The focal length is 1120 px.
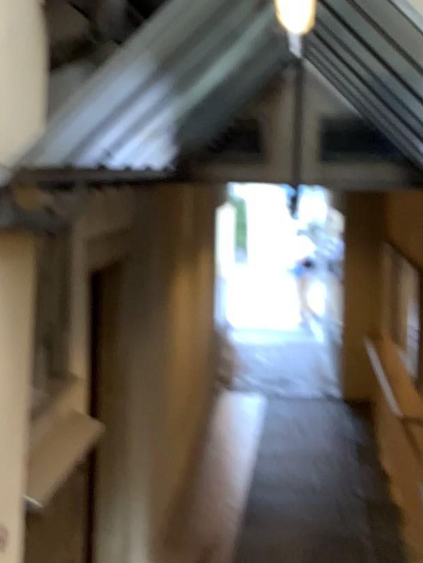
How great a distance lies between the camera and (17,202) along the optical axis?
11.5 ft

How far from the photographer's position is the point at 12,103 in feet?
11.5

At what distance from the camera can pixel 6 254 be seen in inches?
146

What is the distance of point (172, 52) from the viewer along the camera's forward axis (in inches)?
144

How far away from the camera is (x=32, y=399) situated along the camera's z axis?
182 inches

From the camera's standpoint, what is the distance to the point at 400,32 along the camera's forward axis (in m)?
3.34
